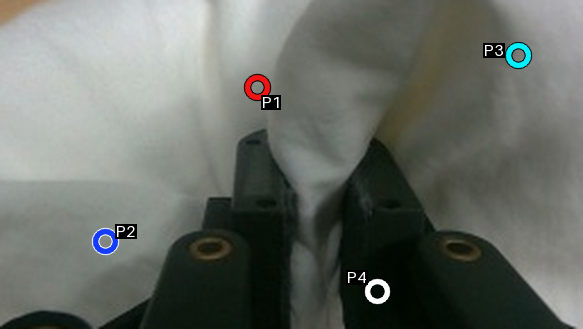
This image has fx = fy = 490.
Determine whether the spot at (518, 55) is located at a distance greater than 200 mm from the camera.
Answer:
No
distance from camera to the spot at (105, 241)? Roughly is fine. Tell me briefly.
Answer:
About 97 mm from the camera.
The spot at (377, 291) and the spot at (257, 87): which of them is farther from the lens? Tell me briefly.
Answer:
That would be the spot at (257, 87).
